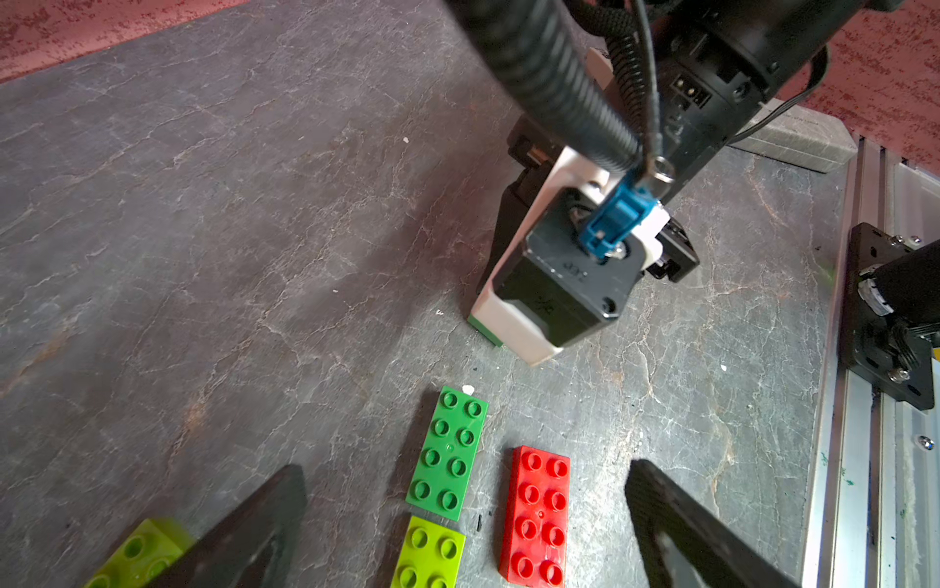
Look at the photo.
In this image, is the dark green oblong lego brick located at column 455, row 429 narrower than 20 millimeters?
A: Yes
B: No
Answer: B
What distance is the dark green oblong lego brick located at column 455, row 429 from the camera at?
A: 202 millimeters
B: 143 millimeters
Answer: A
